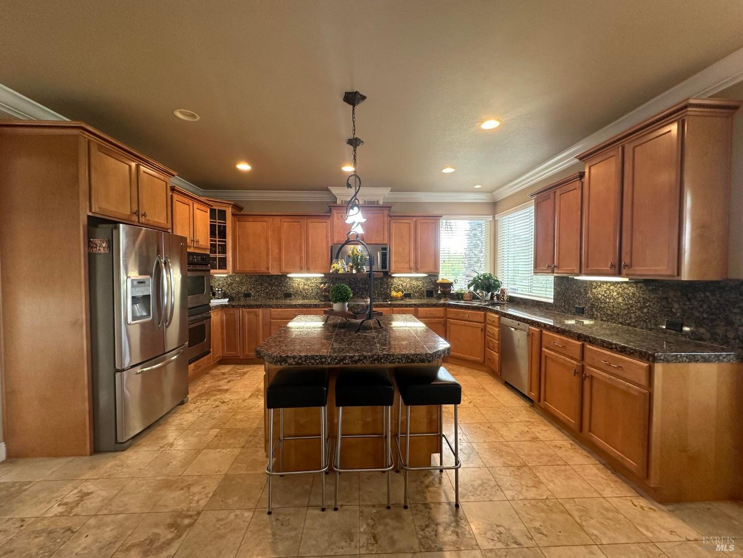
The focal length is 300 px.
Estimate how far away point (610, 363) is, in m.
2.073
